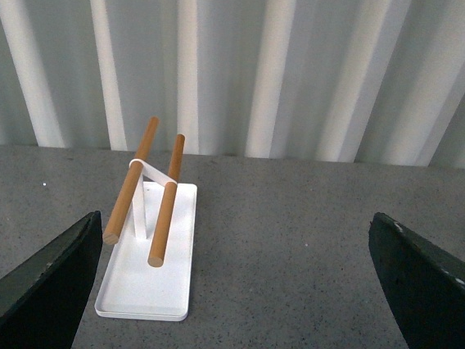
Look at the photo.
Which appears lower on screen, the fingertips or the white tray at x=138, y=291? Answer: The white tray at x=138, y=291.
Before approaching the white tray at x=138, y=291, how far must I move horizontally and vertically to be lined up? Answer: Left by 8.8 centimeters / down by 27.5 centimeters.
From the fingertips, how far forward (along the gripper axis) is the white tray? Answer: 18.9 centimeters.
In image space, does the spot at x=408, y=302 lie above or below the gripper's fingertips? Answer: Below.
